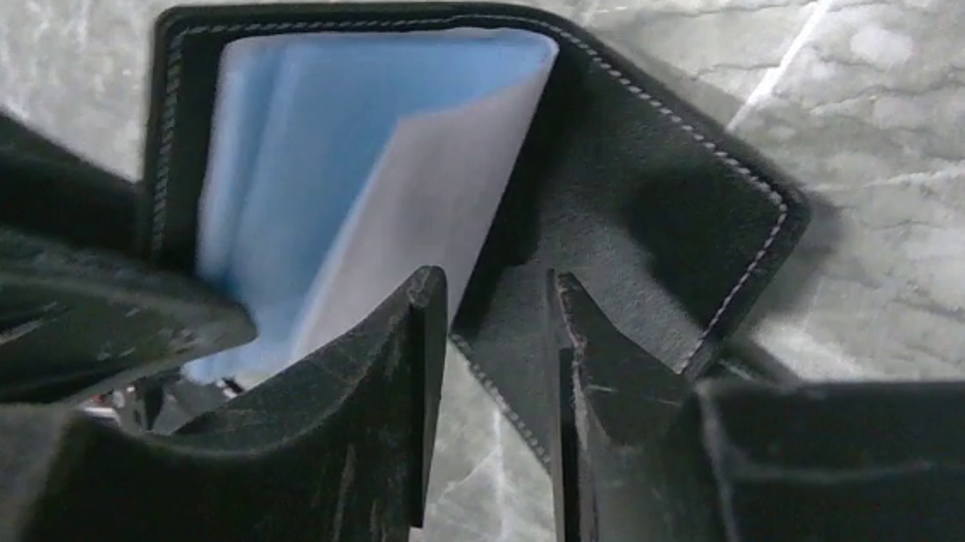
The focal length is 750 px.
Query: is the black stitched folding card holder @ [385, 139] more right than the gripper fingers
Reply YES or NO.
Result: NO.
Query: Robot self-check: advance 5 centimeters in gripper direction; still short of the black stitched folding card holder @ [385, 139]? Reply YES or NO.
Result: NO.
